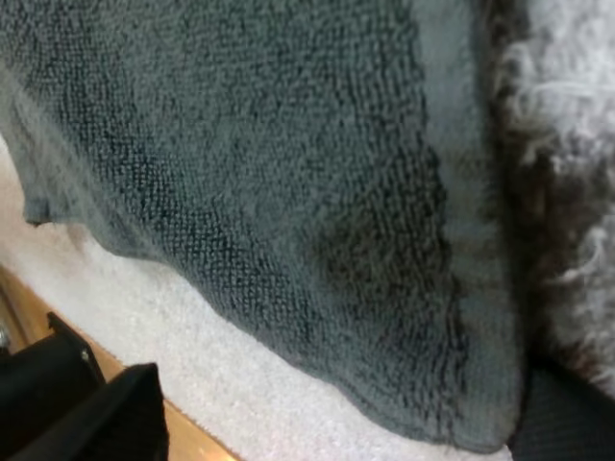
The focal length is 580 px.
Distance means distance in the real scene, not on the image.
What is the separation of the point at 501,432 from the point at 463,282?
32mm

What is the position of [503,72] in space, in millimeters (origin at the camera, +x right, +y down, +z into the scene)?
(29, -26, 90)

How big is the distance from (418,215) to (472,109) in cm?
2.4

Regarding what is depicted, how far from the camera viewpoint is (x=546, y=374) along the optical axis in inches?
3.67

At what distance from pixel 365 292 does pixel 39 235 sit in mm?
291

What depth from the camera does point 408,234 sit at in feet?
0.37

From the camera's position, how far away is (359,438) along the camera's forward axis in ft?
0.58

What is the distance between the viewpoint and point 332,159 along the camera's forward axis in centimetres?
11.8

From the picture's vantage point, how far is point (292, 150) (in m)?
0.13

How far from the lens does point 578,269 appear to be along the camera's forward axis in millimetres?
96

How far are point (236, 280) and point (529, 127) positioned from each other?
0.09 meters

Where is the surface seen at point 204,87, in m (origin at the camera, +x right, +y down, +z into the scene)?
(-0.026, -0.036, 0.138)

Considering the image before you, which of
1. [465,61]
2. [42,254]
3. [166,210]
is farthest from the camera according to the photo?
[42,254]

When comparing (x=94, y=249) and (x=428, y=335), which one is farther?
(x=94, y=249)

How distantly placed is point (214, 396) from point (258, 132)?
163 millimetres

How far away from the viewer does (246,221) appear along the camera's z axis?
151 mm

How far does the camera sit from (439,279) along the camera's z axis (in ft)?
0.37

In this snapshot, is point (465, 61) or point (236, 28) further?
point (236, 28)

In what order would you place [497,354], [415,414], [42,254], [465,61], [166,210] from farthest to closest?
1. [42,254]
2. [166,210]
3. [415,414]
4. [497,354]
5. [465,61]

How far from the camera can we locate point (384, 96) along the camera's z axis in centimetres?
10.2

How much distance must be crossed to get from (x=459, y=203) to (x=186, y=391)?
221mm

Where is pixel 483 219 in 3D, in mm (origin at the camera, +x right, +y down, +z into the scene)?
(29, -3, 100)

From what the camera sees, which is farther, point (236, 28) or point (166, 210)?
point (166, 210)
